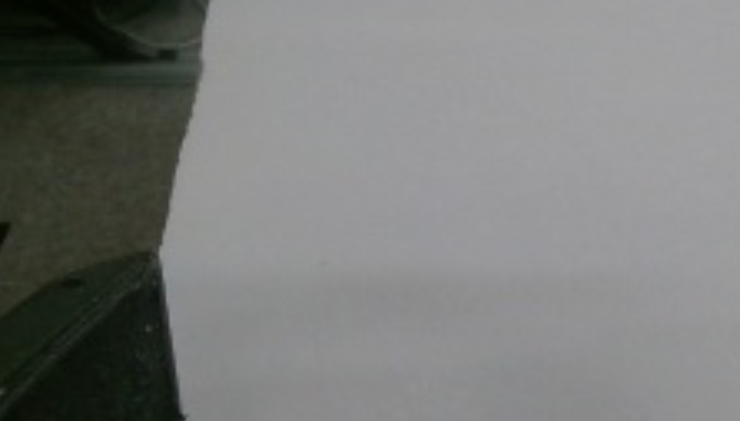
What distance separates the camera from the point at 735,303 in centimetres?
16.7

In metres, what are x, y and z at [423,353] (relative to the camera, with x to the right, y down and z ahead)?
(0.012, 0.032, 0.161)

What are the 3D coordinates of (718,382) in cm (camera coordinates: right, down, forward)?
(7.8, 3.9, 15.1)

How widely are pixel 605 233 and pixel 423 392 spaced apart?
6.7cm

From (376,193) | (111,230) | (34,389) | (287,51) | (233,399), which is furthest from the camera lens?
(111,230)

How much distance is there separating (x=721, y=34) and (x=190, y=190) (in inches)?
7.37

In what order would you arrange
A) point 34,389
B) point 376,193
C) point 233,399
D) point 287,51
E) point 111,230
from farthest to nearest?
point 111,230
point 287,51
point 376,193
point 233,399
point 34,389

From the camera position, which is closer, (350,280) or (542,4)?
(350,280)

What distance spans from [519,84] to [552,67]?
15 mm

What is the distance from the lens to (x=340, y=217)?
0.191 meters

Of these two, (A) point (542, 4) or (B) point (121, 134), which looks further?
(B) point (121, 134)

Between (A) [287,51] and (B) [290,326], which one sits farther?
(A) [287,51]

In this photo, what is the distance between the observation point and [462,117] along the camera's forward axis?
218mm

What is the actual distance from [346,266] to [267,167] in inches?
1.69

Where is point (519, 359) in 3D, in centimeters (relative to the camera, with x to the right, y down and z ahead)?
(3.4, 3.4, 15.8)

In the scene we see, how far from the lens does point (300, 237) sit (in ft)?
0.613

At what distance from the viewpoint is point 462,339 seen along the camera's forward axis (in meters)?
0.163

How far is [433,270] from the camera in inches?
7.00

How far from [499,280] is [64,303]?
114 millimetres

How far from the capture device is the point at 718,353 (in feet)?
0.515

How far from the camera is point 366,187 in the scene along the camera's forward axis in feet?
0.653

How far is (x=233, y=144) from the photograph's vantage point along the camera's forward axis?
0.212 metres

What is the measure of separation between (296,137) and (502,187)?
61 mm
